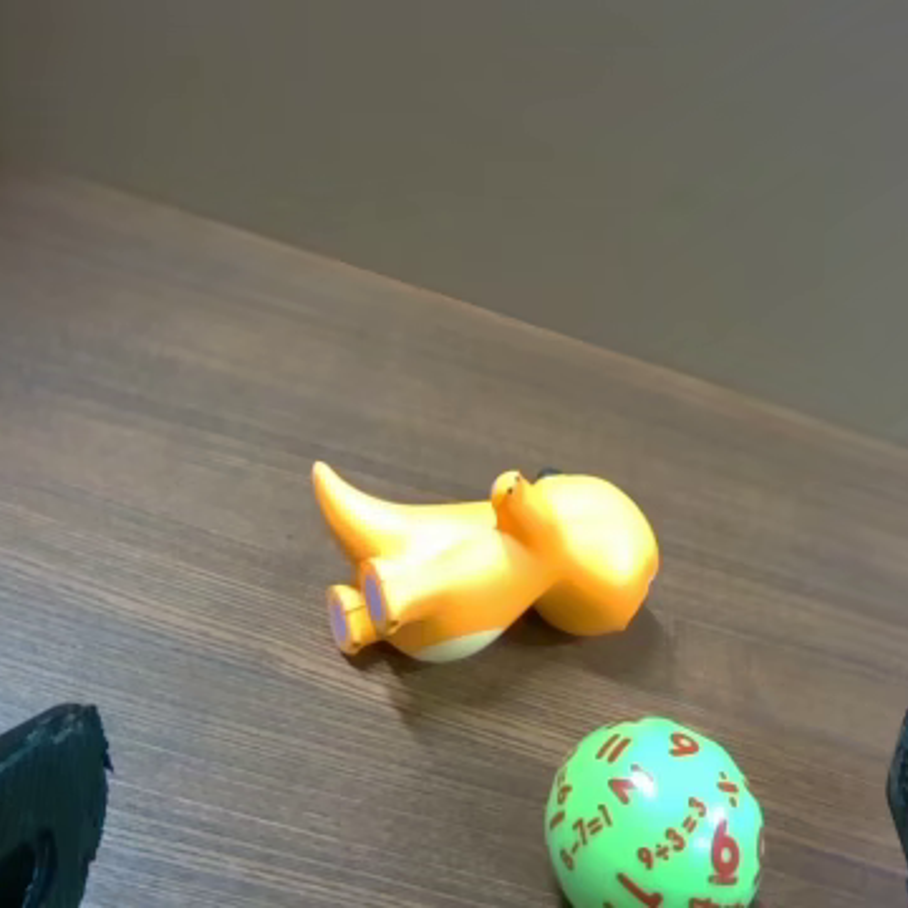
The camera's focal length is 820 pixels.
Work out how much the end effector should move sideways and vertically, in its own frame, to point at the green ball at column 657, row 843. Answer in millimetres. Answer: right 42, then down 121
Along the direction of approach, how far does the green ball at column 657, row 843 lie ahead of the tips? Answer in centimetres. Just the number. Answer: 8.3
